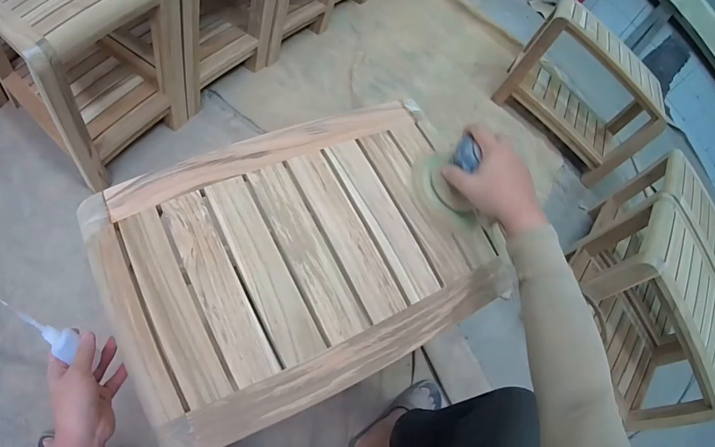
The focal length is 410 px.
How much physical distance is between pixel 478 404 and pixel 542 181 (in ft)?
3.352

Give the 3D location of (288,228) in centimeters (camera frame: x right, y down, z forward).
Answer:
(-7.5, 0.5, 43.5)

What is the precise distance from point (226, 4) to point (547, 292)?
1148mm

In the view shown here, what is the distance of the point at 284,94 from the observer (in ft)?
3.645

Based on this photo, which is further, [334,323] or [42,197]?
[42,197]

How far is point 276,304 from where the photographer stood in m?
0.396

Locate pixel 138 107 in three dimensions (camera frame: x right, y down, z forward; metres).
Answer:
(-0.482, -0.274, 0.792)

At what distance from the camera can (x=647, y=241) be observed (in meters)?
0.728

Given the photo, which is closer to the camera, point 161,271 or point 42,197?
point 161,271

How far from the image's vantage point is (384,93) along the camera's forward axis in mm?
1213

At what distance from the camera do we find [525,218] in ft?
1.247

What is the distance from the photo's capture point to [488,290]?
48.3cm

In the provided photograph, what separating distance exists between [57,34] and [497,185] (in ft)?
2.183

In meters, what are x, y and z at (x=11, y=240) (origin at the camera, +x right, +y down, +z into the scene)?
(-0.806, 0.022, 0.696)

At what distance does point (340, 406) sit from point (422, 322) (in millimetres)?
456

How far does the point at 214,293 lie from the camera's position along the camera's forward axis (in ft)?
1.247

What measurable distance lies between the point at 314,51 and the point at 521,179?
0.995 m

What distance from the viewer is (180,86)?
0.824 metres

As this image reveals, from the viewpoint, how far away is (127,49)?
2.761 ft

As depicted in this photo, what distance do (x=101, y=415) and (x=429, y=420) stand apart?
0.459 meters
